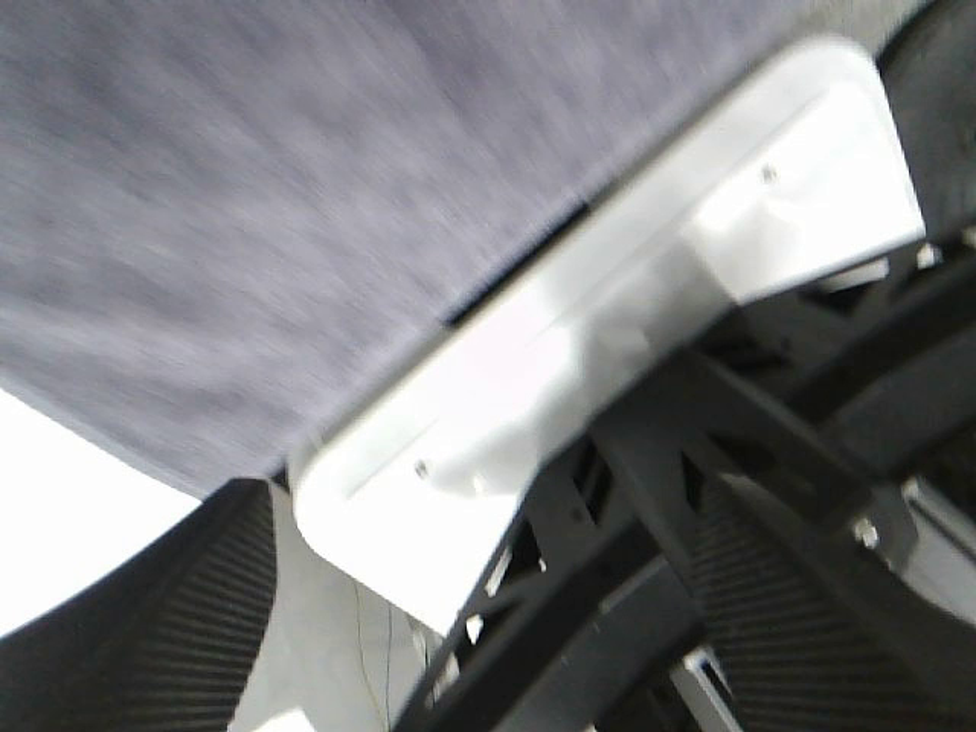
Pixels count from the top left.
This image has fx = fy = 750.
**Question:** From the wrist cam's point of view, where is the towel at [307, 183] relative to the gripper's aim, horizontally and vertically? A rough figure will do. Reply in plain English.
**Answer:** Roughly 4 centimetres to the left and 4 centimetres up.

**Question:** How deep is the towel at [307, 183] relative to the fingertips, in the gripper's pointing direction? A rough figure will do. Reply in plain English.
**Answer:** 9 centimetres from the fingertips.

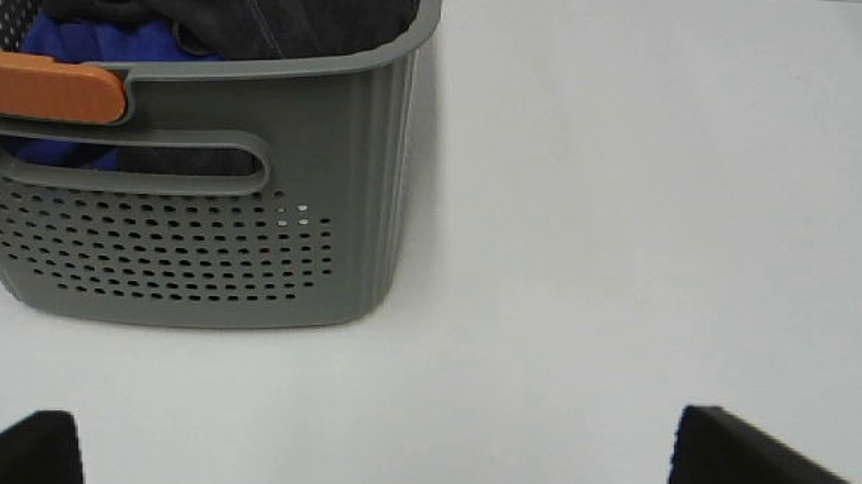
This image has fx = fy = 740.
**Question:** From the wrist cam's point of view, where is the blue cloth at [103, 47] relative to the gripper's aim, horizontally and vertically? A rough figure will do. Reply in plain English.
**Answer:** Roughly 16 centimetres to the left and 4 centimetres up.

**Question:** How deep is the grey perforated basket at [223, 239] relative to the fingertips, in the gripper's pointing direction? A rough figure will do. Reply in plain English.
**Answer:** 24 centimetres from the fingertips.

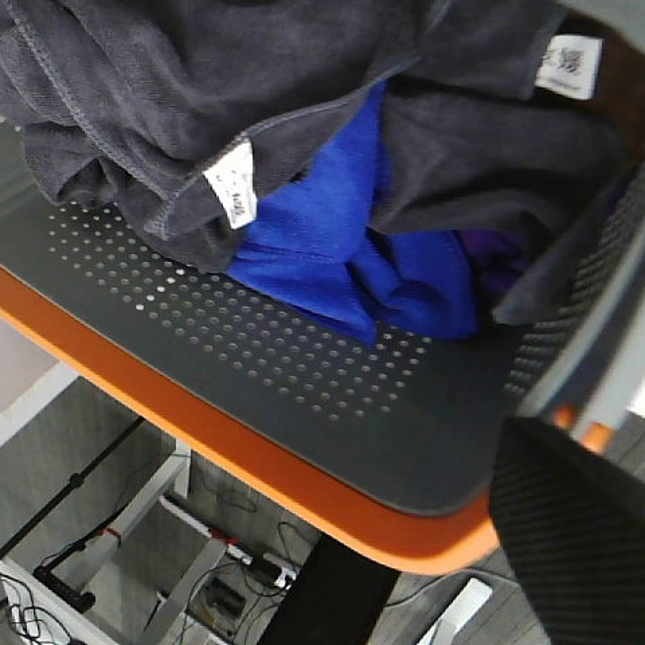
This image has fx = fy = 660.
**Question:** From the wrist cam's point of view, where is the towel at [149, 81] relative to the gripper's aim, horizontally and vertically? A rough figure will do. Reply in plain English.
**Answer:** Roughly 4 centimetres to the left and 5 centimetres up.

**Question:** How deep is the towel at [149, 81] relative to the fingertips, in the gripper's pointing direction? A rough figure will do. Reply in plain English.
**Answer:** 23 centimetres from the fingertips.

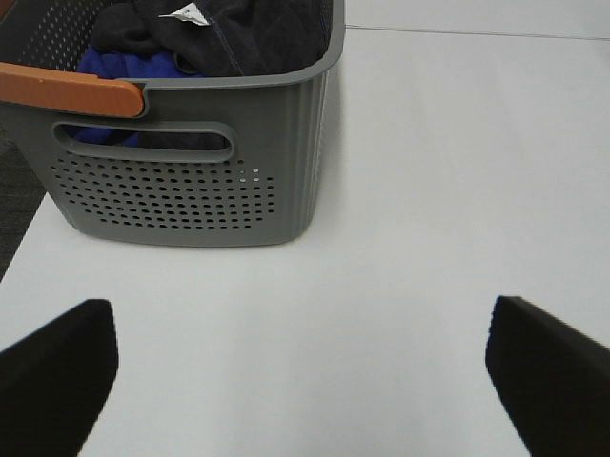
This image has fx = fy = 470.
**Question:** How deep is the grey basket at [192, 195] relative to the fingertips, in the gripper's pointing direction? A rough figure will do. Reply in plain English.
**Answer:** 24 centimetres from the fingertips.

